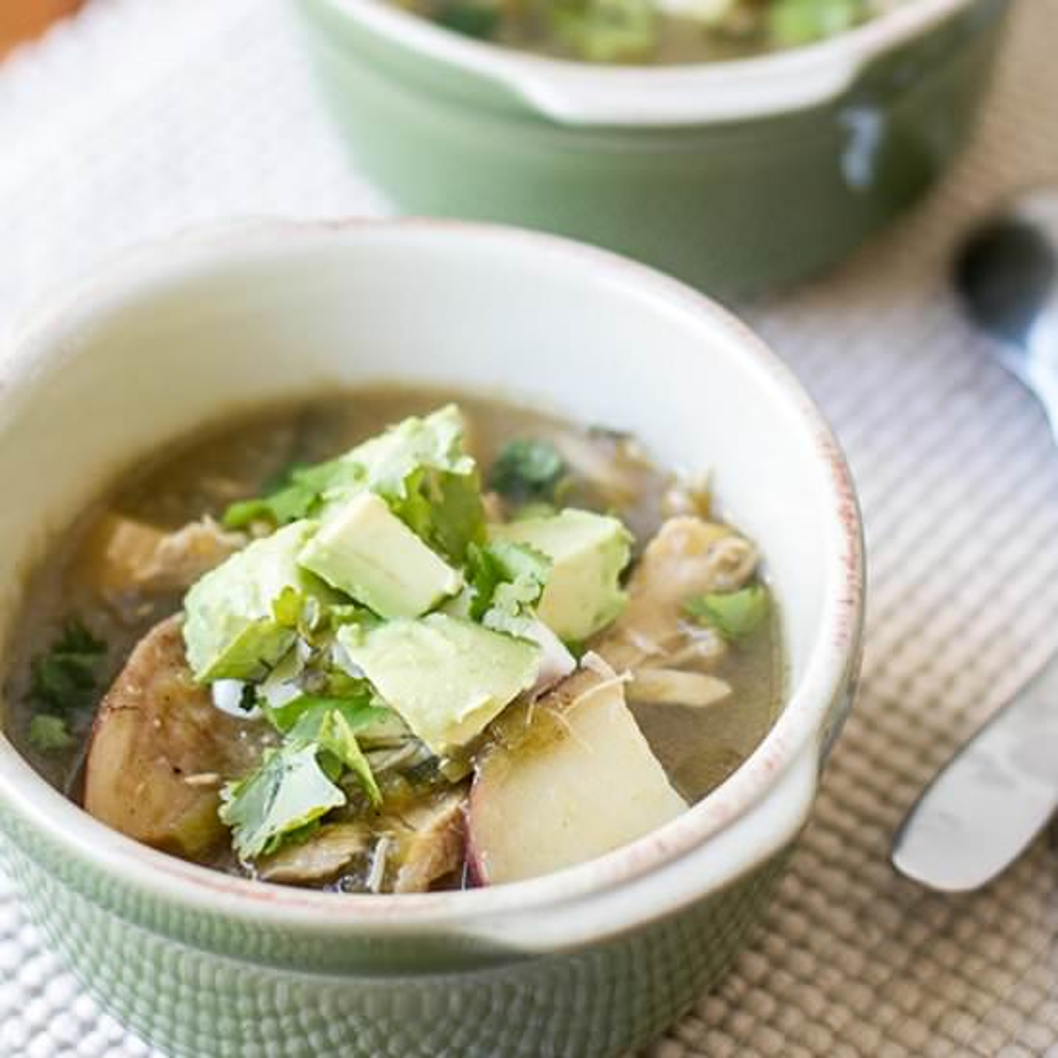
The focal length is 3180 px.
how far away is point (387, 583) from the camera in this shot
I need it in centimeters. Roughly is fine. Don't use digits.
Answer:
forty-five centimetres
how far away is the sliced potato at (164, 751) from the camera in this shot
I need it in centimeters. Roughly is fine. Don't use digits.
Answer:
forty-five centimetres
how far away is the chopped avocado chunk at (443, 674) from the camera in this shot
I need it in centimeters. Roughly is fine. Don't use digits.
Answer:
forty-four centimetres
how far away is the cilantro sprig at (64, 685) from the camera in this shot
I need it in centimeters. Roughly is fine. Don't use digits.
Answer:
forty-seven centimetres
how far away is point (1024, 905) from the camera in this shot
I need it in centimeters. Roughly is fine. Don't use digits.
Answer:
forty-eight centimetres
how far away is point (758, 226) from the camera in this shot
I need it in centimeters. Roughly is fine. Don't use digits.
Answer:
fifty-seven centimetres
